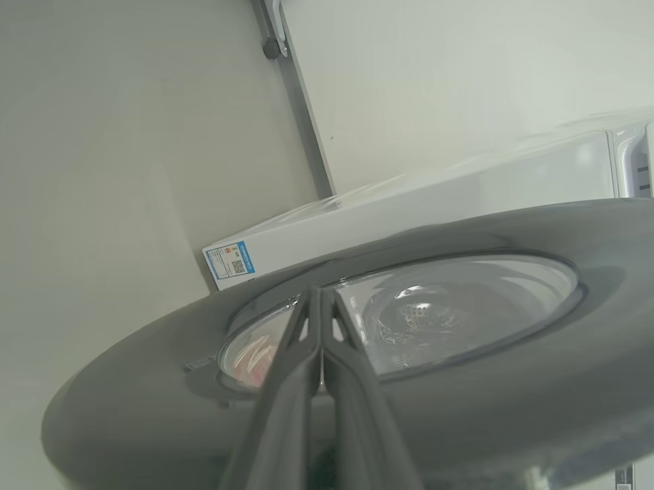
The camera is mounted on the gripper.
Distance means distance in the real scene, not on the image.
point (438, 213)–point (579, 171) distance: 168 mm.
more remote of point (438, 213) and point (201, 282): Point (201, 282).
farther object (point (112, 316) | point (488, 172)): Point (112, 316).
